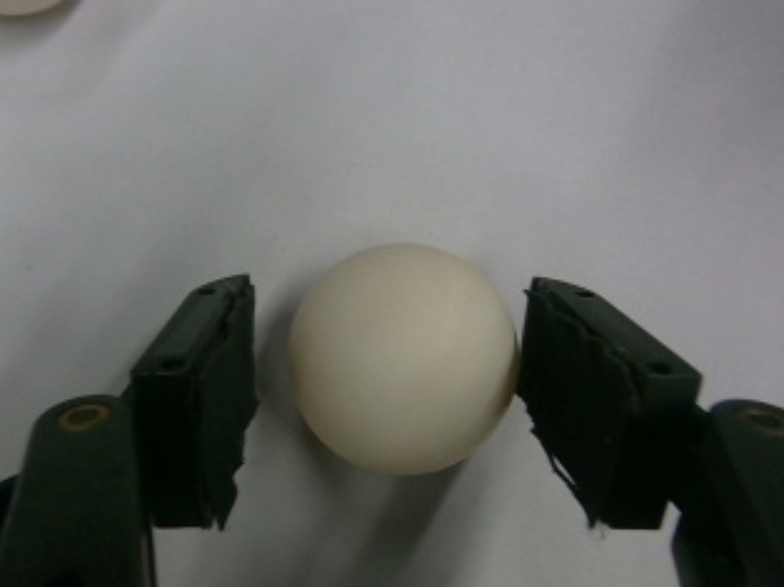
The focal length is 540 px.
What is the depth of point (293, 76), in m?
0.13
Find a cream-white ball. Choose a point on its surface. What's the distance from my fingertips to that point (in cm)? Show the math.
Where the fingertips would meet: pixel (385, 336), depth ≈ 11.4 cm
Cream-white ball: pixel (403, 353), depth ≈ 8.1 cm
Forward = object depth - fingertip depth = 8.1 - 11.4 = -3.3 cm
Right of the fingertips ≈ 0.0 cm
Down from the fingertips ≈ 0.0 cm
Straight-line distance = √(forward² + right² + down²) = √((-3.3)² + 0.0² + 0.0²) = 3.3 cm
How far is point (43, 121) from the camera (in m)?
0.12
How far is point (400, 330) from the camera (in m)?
0.08
